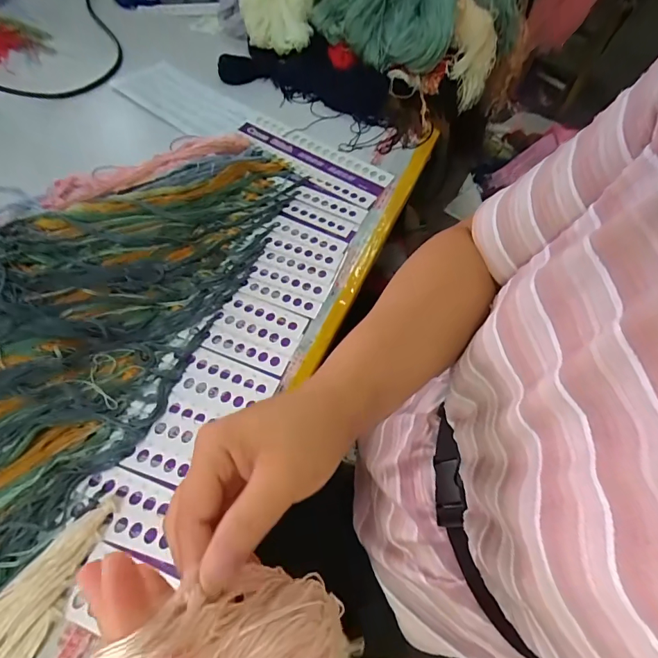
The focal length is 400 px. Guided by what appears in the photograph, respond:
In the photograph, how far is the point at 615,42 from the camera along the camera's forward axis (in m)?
1.437

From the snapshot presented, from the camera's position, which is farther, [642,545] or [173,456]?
[173,456]

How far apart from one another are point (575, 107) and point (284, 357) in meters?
1.824

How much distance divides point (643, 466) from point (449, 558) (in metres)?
0.205

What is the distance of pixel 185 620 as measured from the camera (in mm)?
162

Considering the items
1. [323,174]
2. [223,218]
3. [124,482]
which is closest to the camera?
[124,482]

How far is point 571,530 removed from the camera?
0.193m

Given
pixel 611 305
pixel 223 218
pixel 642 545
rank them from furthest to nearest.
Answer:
pixel 223 218, pixel 611 305, pixel 642 545

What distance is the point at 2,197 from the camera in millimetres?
494

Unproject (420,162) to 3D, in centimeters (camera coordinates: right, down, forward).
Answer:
(13.4, -24.4, 58.8)

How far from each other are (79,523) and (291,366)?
22.0 centimetres

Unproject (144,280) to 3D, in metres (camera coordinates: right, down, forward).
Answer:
(-0.195, -0.051, 0.419)

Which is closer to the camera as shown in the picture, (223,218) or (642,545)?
(642,545)

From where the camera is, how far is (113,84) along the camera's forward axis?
1.954 ft

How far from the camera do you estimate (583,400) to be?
20.3cm

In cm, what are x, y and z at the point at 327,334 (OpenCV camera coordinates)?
(-0.2, 0.7, 43.9)

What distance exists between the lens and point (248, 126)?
599 millimetres

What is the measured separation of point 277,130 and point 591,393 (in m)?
0.559

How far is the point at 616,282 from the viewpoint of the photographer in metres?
0.198

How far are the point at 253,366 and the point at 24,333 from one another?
8.03 inches

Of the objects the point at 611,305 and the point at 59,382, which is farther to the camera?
the point at 59,382

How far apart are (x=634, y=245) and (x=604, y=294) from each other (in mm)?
26

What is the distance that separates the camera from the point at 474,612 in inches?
12.76
